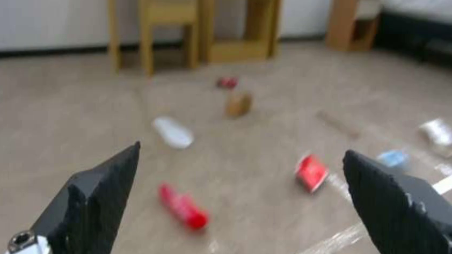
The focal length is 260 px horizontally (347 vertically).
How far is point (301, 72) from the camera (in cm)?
207.9
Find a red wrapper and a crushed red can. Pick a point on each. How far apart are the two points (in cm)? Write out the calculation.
Red wrapper: pixel (182, 213), depth ≈ 78.2 cm
Crushed red can: pixel (311, 172), depth ≈ 97.2 cm
Difference across the image ≈ 46.0 cm
Depth difference = 97.2 − 78.2 = 19.0 cm
Total distance = √(difference across the image² + depth difference²) = √(46.0² + 19.0²) = 49.8 cm
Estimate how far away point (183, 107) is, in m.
1.43
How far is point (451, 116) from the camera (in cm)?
158.0
